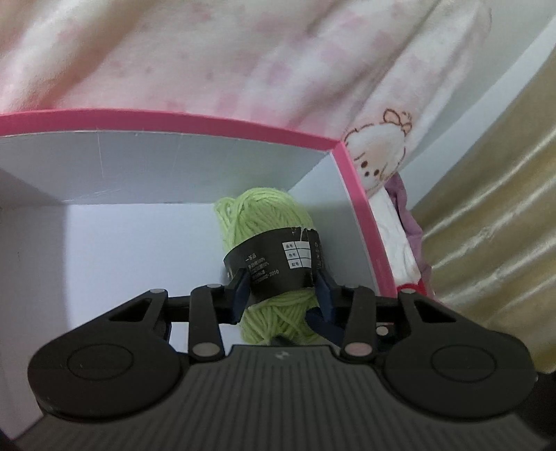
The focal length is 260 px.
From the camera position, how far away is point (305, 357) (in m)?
0.058

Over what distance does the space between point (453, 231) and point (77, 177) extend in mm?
676

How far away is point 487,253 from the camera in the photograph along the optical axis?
47.8 centimetres

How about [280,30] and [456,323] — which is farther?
[280,30]

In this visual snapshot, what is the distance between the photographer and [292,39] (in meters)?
0.138

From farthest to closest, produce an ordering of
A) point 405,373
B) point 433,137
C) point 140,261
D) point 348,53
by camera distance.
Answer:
point 433,137
point 140,261
point 348,53
point 405,373

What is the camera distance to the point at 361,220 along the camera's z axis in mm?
169

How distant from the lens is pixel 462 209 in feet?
1.579

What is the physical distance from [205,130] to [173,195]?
0.257 feet

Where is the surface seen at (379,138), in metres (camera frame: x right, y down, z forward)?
(0.094, -0.072, 0.226)

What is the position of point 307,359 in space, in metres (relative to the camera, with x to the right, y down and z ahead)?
(0.007, 0.036, 0.057)

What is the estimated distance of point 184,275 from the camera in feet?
0.635

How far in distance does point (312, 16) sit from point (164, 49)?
9.3 cm

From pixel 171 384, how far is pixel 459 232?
655 millimetres

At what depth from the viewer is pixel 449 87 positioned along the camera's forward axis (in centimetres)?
21.1

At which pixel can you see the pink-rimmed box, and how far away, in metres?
[173, 120], 0.124 metres

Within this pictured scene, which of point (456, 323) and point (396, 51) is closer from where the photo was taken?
point (456, 323)

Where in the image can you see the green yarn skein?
[264, 222]

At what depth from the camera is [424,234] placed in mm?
558
